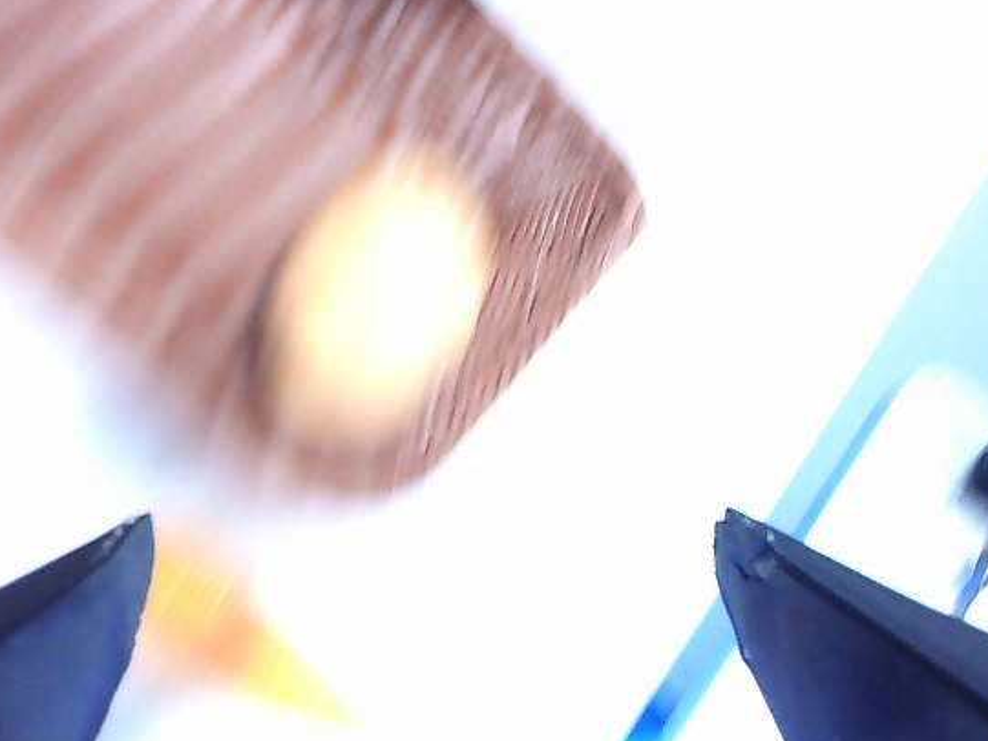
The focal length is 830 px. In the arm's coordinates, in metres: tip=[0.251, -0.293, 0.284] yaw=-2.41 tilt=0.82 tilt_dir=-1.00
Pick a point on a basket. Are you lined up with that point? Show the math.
Basket: at (115, 172)
Spot straight below the gripper: (340, 680)
Gap right in the image ≈ -0.096 m
Gap up in the image ≈ 0.165 m
Image right, in the arm's axes = (cos(yaw), sin(yaw)) = (cos(-2.41), sin(-2.41)) = (-0.744, -0.668)
Image up, in the arm's axes = (-sin(yaw), cos(yaw)) = (0.668, -0.744)
Move = gap right × image right + gap up × image up = -0.096 × (-0.744, -0.668) + 0.165 × (0.668, -0.744) = (0.182, -0.059) m
Goal = tip + move = (0.251, -0.293) + (0.182, -0.059) = (0.433, -0.352) m
Length of the move = √(0.182² + (-0.059)²) = 0.191 m
Lined up (within 0.02 m)? 0.191 ≥ 0.02, so no
